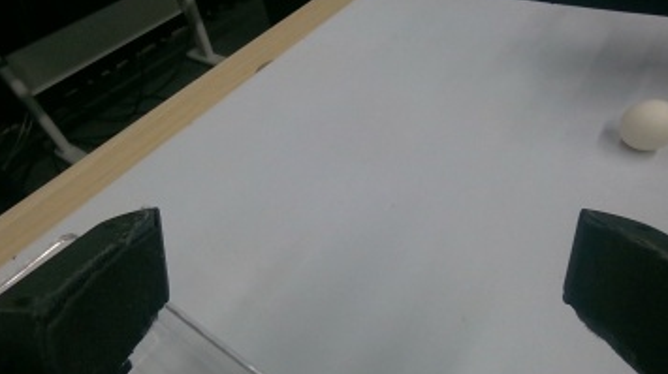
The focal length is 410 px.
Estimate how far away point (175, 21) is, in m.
2.129
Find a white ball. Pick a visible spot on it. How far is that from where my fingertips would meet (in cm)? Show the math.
Where the fingertips would meet: pixel (364, 222), depth: about 11.4 cm
White ball: pixel (652, 117), depth: about 31.3 cm
Forward = object depth - fingertip depth = 31.3 - 11.4 = 19.9 cm
Right of the fingertips: about 24.0 cm
Down from the fingertips: about -6.8 cm
Distance = sqrt(forward^2 + right^2 + down^2) = sqrt(19.9^2 + 24.0^2 + (-6.8)^2) = 31.9 cm
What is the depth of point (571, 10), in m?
0.499
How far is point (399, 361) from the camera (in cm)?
24.8
